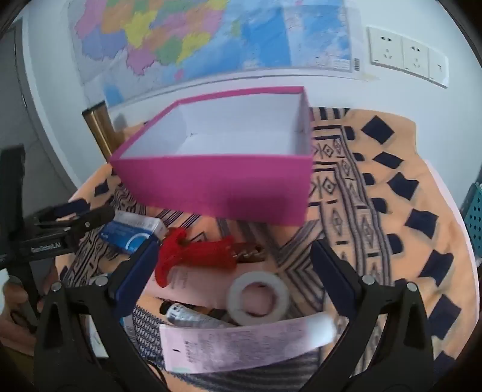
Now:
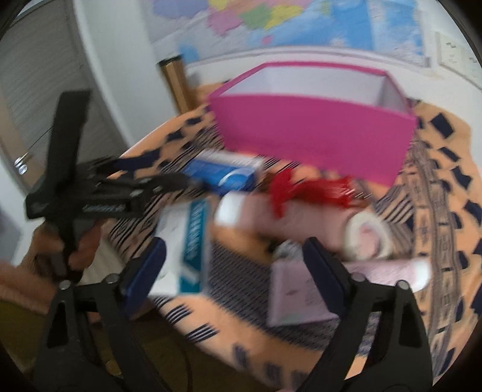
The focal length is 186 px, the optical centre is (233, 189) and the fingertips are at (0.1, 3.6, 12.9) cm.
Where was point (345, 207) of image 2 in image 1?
[232, 267]
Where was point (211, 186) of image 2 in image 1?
[121, 248]
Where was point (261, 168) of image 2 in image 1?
[162, 225]
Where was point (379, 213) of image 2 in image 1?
[281, 262]
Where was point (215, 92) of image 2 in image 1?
[116, 153]
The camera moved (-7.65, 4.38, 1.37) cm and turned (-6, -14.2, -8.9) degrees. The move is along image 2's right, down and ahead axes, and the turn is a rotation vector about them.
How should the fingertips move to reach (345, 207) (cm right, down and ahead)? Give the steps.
Match in image 1: (232, 267)
Lens distortion: too large to triangulate
Depth by eye ≈ 16.5 cm
Right of the camera ≈ 11.4 cm
Down from the camera ≈ 1.8 cm
Offset = (right, down, depth) - fingertips = (11.4, 1.8, 16.5) - (0.1, 3.6, 12.9) = (11.3, -1.8, 3.6) cm
Between the fingers? no
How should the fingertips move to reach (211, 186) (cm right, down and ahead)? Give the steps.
Match in image 1: (121, 248)
Lens distortion: too large to triangulate
Depth by eye ≈ 24.1 cm
Right of the camera = (x - centre x) * depth / focal length = (211 - 233) * 24.1 / 186 = -2.9 cm
Down from the camera = (y - centre y) * depth / focal length = (186 - 189) * 24.1 / 186 = -0.4 cm
Offset = (right, down, depth) - fingertips = (-2.9, -0.4, 24.1) - (0.1, 3.6, 12.9) = (-3.0, -4.0, 11.2) cm
Between the fingers? no
